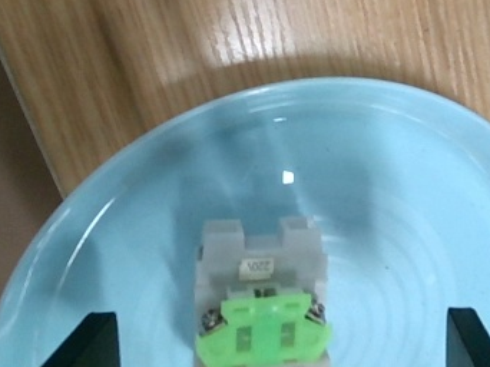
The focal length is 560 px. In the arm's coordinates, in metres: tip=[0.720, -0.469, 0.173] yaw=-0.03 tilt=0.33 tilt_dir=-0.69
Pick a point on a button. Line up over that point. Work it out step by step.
Button: pixel (264, 329)
Going straight down, the gripper lands at: (286, 322)
Gap right in the picture ≈ -0.007 m
Gap up in the picture ≈ 0.004 m
Picture right, in the arm's axes = (cos(yaw), sin(yaw)) = (cos(-0.03), sin(-0.03)) = (1.000, -0.030)
Picture up, in the arm's axes = (-sin(yaw), cos(yaw)) = (0.030, 1.000)
Move = gap right × picture right + gap up × picture up = -0.007 × (1.000, -0.030) + 0.004 × (0.030, 1.000) = (-0.007, 0.004) m
Target = tip + move = (0.720, -0.469) + (-0.007, 0.004) = (0.713, -0.465) m
Length of the move = √((-0.007)² + 0.004²) = 0.008 m
Lined up before moving (within 0.02 m)? 0.008 < 0.02, so yes
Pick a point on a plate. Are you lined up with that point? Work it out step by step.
Plate: pixel (433, 205)
Going straight down, the gripper lands at: (286, 322)
Gap right in the picture ≈ 0.055 m
Gap up in the picture ≈ 0.022 m
Picture right, in the arm's axes = (cos(yaw), sin(yaw)) = (cos(-0.03), sin(-0.03)) = (1.000, -0.030)
Picture up, in the arm's axes = (-sin(yaw), cos(yaw)) = (0.030, 1.000)
Move = gap right × picture right + gap up × picture up = 0.055 × (1.000, -0.030) + 0.022 × (0.030, 1.000) = (0.056, 0.020) m
Target = tip + move = (0.720, -0.469) + (0.056, 0.020) = (0.776, -0.449) m
Length of the move = √(0.056² + 0.020²) = 0.059 m
Lined up (within 0.02 m)? 0.059 ≥ 0.02, so no
